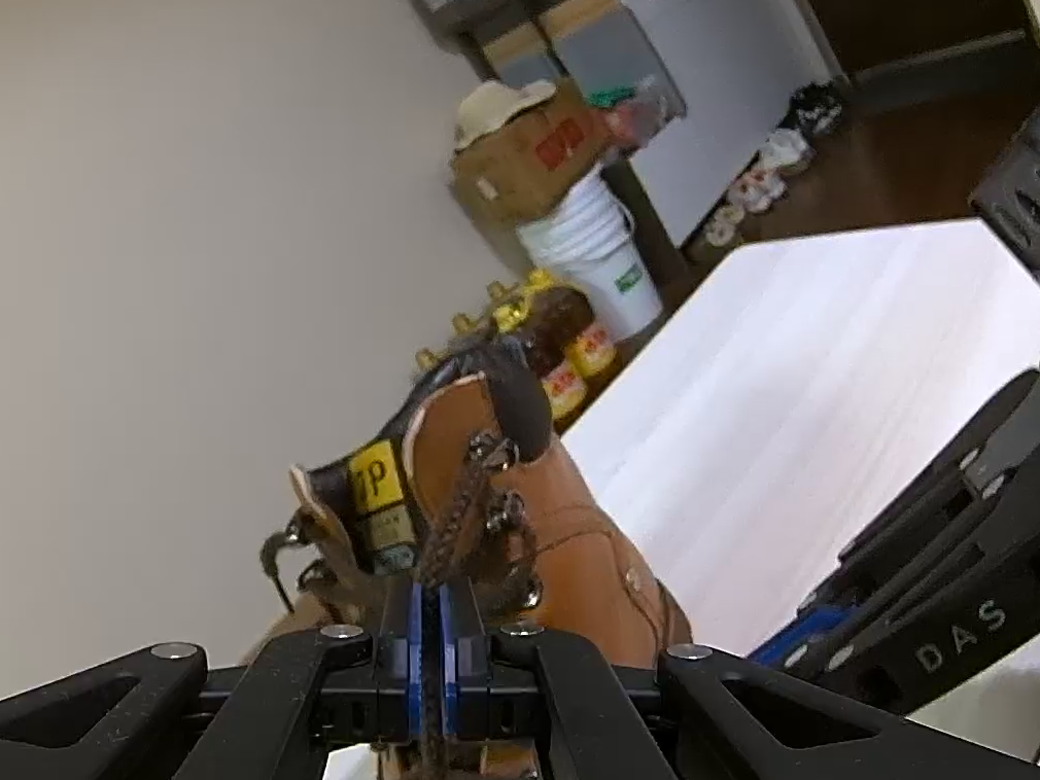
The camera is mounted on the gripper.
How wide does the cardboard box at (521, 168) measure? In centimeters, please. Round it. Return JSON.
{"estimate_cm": 26}
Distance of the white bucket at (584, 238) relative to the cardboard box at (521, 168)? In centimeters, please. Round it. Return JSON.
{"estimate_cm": 29}
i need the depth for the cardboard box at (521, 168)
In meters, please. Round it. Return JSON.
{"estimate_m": 2.09}
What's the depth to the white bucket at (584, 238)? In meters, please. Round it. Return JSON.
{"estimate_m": 2.21}
